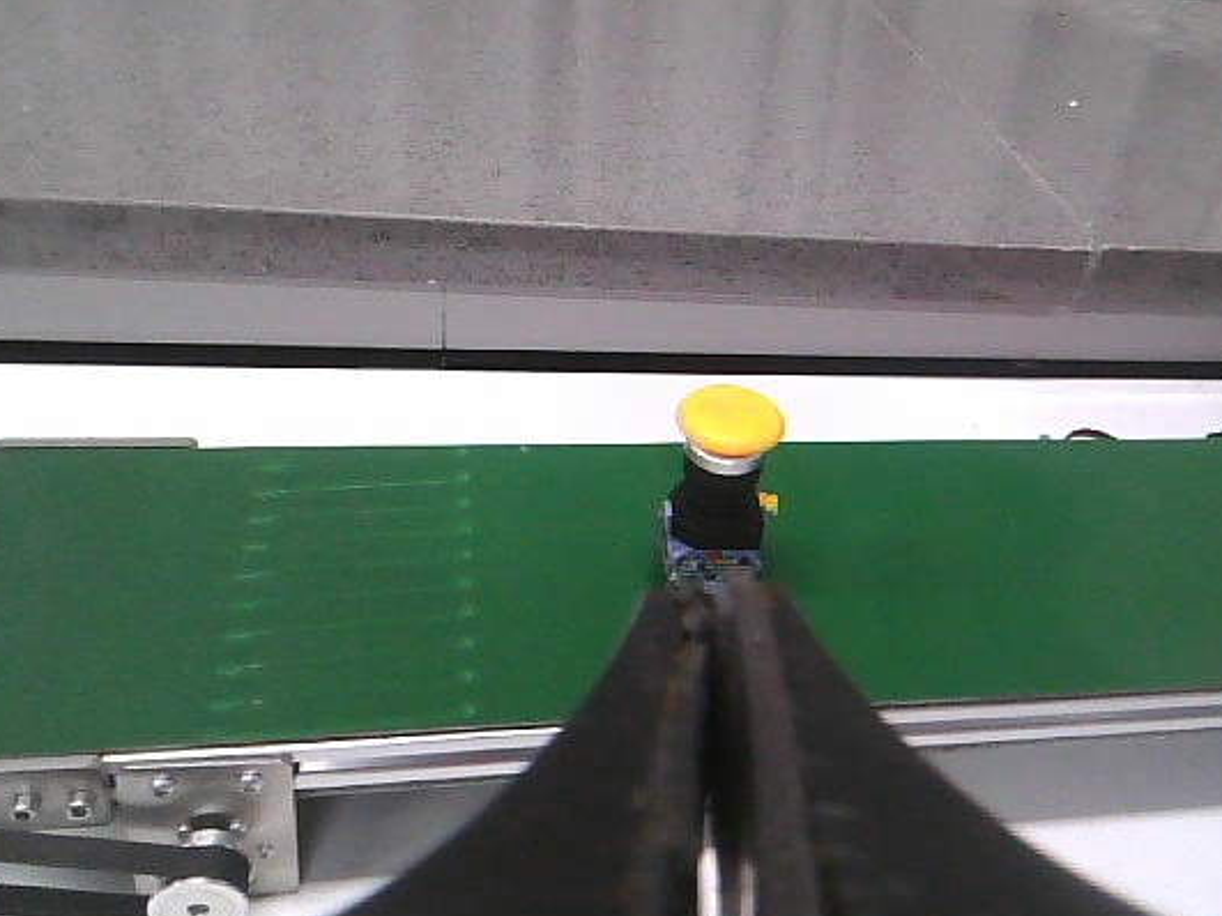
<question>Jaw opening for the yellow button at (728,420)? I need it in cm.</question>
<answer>3.7cm</answer>
